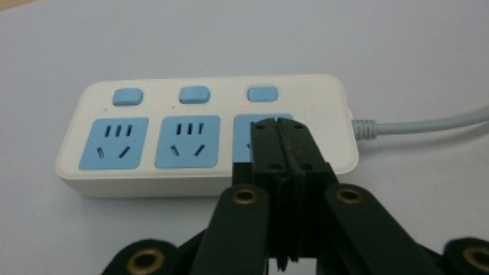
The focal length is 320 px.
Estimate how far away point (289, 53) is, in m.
0.258
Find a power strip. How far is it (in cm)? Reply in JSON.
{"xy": [156, 138], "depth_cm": 17.9}
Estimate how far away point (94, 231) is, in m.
0.181
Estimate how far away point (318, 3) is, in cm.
29.5
